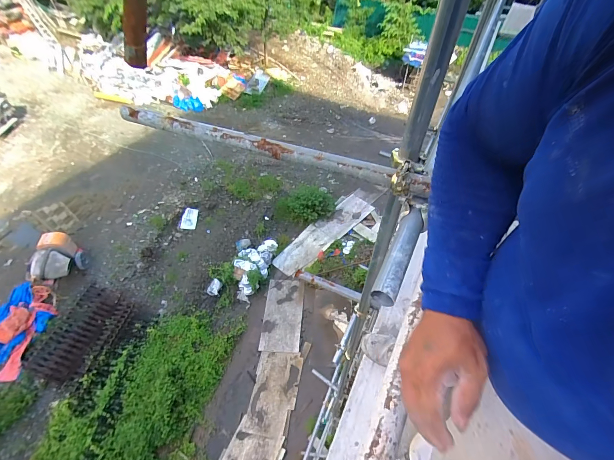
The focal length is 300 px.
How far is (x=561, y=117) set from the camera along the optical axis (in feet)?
0.694

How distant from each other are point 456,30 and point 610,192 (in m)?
0.482

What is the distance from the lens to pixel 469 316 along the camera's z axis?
35.5 cm

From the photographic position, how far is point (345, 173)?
2.463 ft

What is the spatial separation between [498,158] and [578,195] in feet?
0.487

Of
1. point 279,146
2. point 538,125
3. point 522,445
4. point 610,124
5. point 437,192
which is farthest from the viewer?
point 279,146

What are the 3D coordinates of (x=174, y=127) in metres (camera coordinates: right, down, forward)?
(-0.403, -0.313, 0.919)

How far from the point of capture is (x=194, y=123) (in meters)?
0.882

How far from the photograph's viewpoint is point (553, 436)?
1.022 ft

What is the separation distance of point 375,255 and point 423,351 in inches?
27.62

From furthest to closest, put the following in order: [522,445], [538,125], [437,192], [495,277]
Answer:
[522,445]
[437,192]
[495,277]
[538,125]

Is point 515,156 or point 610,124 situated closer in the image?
point 610,124

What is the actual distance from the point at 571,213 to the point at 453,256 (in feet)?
0.541

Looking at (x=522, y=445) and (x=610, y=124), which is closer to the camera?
(x=610, y=124)

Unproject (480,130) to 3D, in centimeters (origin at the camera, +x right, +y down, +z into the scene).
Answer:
(19.2, -11.0, 33.5)

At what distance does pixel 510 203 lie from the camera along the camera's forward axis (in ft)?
1.143

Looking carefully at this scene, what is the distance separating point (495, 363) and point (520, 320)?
8.8 cm

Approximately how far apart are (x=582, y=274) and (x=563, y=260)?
0.054ft

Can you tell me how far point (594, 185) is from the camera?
0.631ft

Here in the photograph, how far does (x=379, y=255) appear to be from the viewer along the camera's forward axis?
3.375 feet

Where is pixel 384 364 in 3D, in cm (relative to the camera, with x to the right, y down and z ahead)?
(31.4, 54.2, 122.1)

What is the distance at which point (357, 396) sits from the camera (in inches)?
46.72

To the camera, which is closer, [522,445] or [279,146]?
[522,445]
